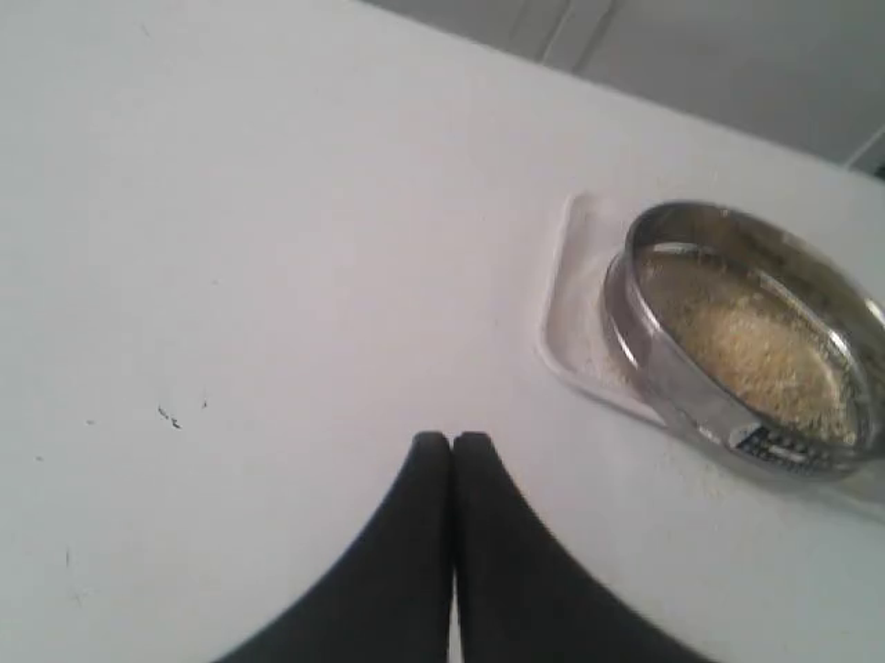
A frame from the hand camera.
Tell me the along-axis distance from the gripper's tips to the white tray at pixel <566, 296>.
33.3 centimeters along the approach axis.

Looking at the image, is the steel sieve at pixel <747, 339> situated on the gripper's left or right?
Right.

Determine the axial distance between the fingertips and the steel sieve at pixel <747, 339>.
Close to 31.6 centimeters.

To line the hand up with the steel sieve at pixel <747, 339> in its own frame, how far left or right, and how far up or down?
The gripper should go 20.2 centimeters to the right and 11.1 centimeters down.

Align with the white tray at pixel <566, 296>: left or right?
Right.

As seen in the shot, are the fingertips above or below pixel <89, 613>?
The fingertips appear above pixel <89, 613> in the shot.

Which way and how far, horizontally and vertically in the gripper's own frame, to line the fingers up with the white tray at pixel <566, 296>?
The sideways and vertical offset from the gripper's axis to the white tray at pixel <566, 296> is 8.4 centimeters to the right and 8.7 centimeters down.

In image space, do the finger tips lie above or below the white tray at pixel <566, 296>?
In the picture, the finger tips are below the white tray at pixel <566, 296>.

